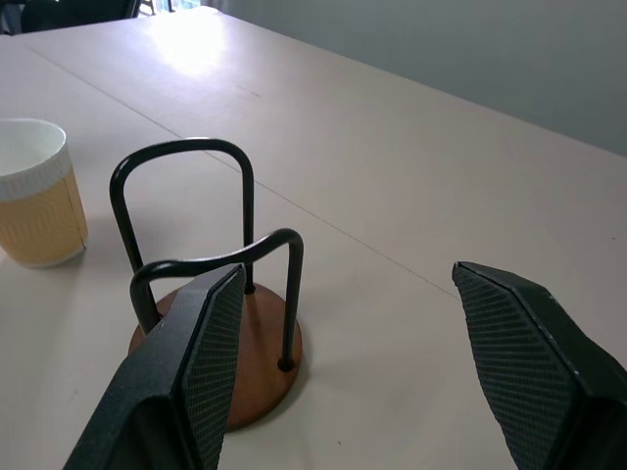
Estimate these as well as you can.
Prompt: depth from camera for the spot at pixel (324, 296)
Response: About 28.7 centimeters.

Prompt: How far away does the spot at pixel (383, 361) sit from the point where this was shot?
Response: About 24.8 centimeters.

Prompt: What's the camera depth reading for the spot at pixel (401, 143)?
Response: About 48.3 centimeters.

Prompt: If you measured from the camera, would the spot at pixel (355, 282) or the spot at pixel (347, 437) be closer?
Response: The spot at pixel (347, 437).

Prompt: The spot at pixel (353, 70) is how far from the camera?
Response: About 69.3 centimeters.

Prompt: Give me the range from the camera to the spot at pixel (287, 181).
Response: About 39.8 centimeters.

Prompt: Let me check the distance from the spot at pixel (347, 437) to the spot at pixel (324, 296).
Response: About 10.0 centimeters.

